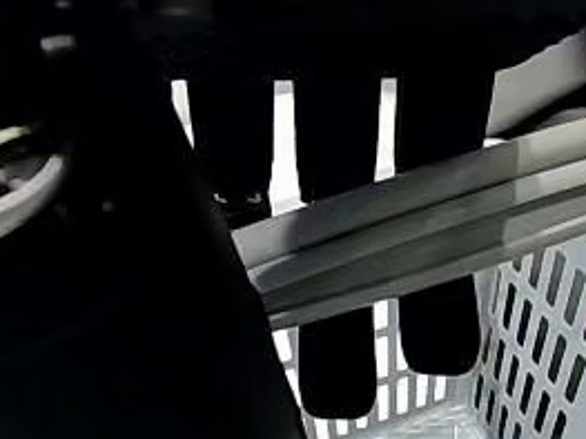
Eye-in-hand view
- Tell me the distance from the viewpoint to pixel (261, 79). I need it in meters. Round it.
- 0.08 meters
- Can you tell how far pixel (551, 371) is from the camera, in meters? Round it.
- 0.32 meters
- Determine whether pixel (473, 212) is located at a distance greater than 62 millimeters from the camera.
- yes
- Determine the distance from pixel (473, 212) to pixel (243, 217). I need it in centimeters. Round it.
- 3 centimeters
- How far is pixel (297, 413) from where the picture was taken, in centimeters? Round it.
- 7 centimeters
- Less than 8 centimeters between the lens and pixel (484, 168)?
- no
